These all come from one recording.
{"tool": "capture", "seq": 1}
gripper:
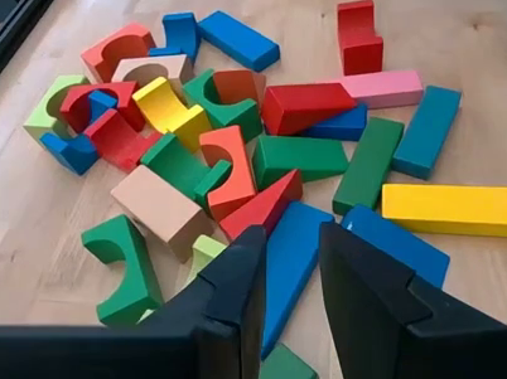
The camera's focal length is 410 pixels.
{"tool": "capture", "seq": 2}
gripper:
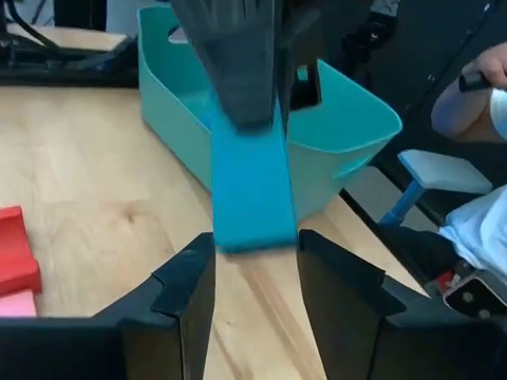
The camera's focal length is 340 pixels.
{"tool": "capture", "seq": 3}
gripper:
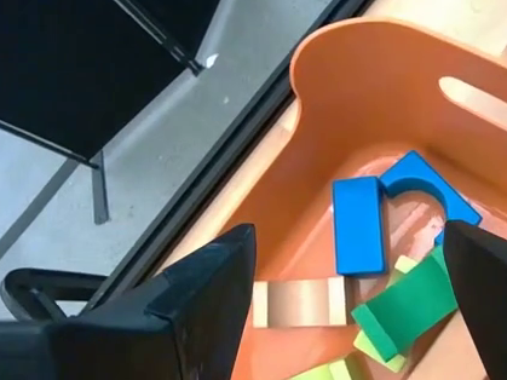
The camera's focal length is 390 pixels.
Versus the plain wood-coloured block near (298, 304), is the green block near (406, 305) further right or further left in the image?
right

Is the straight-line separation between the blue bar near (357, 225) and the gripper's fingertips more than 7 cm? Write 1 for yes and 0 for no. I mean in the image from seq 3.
1

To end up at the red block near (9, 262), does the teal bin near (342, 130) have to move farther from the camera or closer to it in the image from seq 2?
closer

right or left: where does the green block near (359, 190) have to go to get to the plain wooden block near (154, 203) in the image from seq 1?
left

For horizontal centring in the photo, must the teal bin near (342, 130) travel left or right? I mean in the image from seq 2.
left

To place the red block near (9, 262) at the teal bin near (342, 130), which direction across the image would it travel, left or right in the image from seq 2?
right

